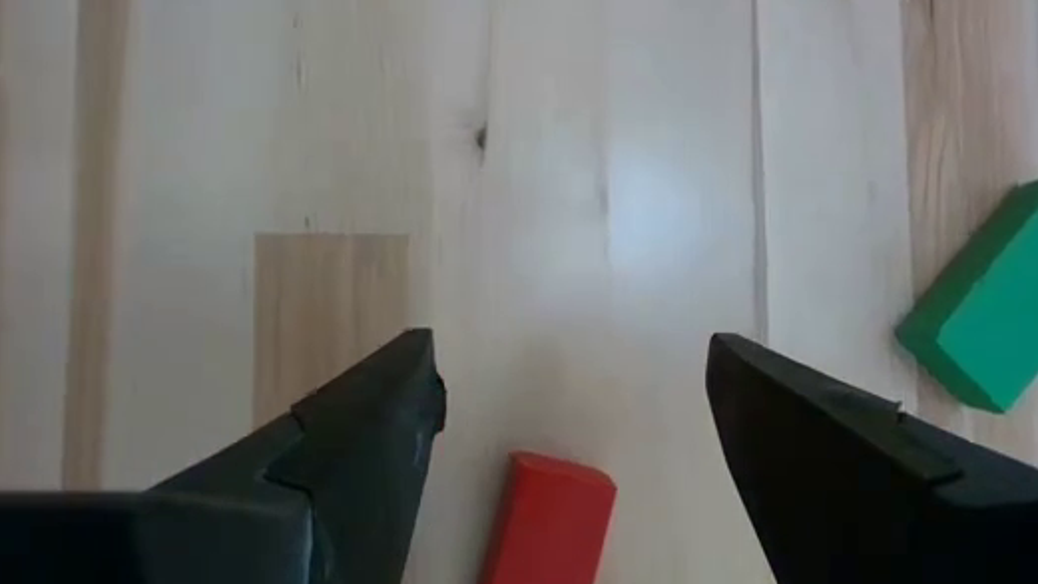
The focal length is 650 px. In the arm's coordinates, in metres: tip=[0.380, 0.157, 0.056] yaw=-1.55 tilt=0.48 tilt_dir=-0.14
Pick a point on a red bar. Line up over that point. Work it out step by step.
Red bar: pixel (548, 521)
Spot straight below the gripper: (543, 343)
Error right in the image ≈ -0.001 m
Error up in the image ≈ -0.040 m
Image right, in the arm's axes = (cos(yaw), sin(yaw)) = (cos(-1.55), sin(-1.55)) = (0.021, -1.000)
Image up, in the arm's axes = (-sin(yaw), cos(yaw)) = (1.000, 0.021)
Move = error right × image right + error up × image up = -0.001 × (0.021, -1.000) + (-0.040) × (1.000, 0.021) = (-0.040, 0.000) m
Goal = tip + move = (0.380, 0.157) + (-0.040, 0.000) = (0.340, 0.157) m
Distance to move = √((-0.040)² + 0.000²) = 0.040 m
Already lined up (within 0.02 m)? 0.040 ≥ 0.02, so no
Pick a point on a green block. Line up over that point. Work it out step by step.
Green block: pixel (1019, 292)
Spot straight below the gripper: (543, 343)
Error right in the image ≈ 0.123 m
Error up in the image ≈ 0.013 m
Image right, in the arm's axes = (cos(yaw), sin(yaw)) = (cos(-1.55), sin(-1.55)) = (0.021, -1.000)
Image up, in the arm's axes = (-sin(yaw), cos(yaw)) = (1.000, 0.021)
Move = error right × image right + error up × image up = 0.123 × (0.021, -1.000) + 0.013 × (1.000, 0.021) = (0.016, -0.123) m
Goal = tip + move = (0.380, 0.157) + (0.016, -0.123) = (0.396, 0.034) m
Distance to move = √(0.016² + (-0.123)²) = 0.124 m
Already lined up (within 0.02 m)? 0.124 ≥ 0.02, so no
